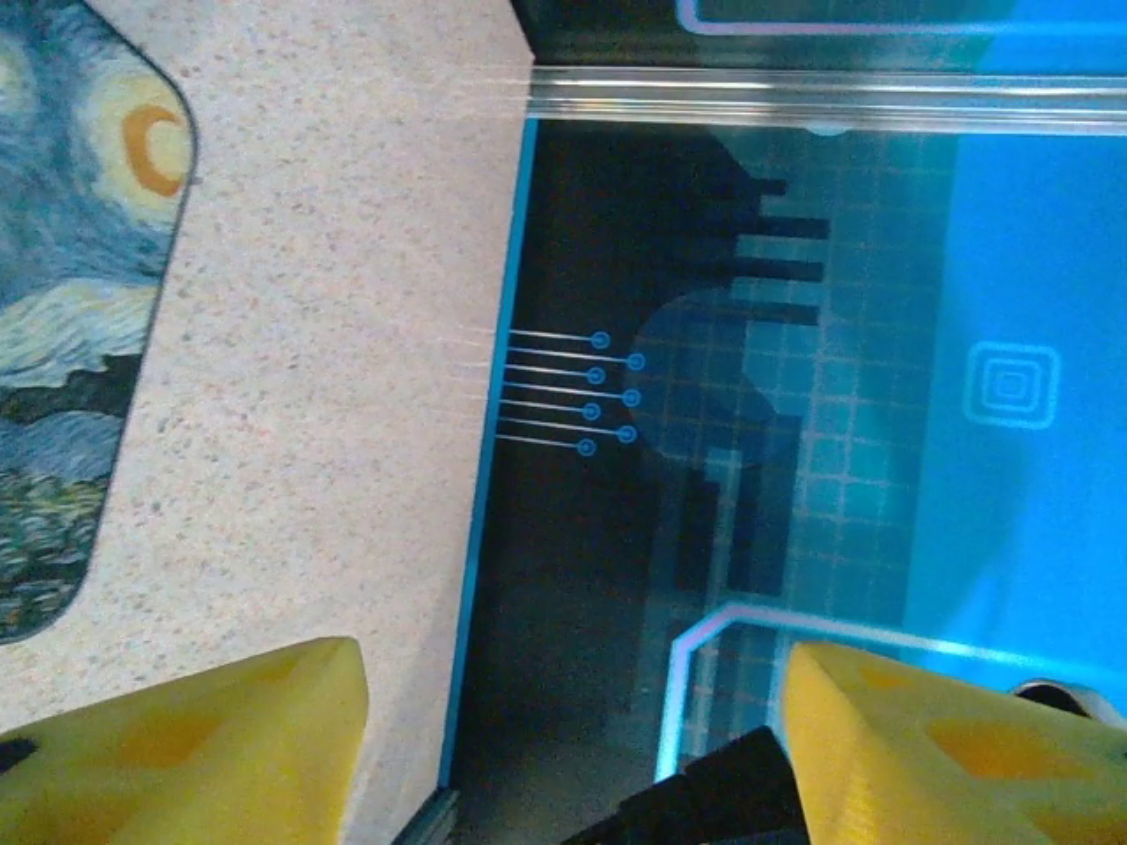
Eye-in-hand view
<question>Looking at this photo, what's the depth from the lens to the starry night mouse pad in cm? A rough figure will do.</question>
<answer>14</answer>
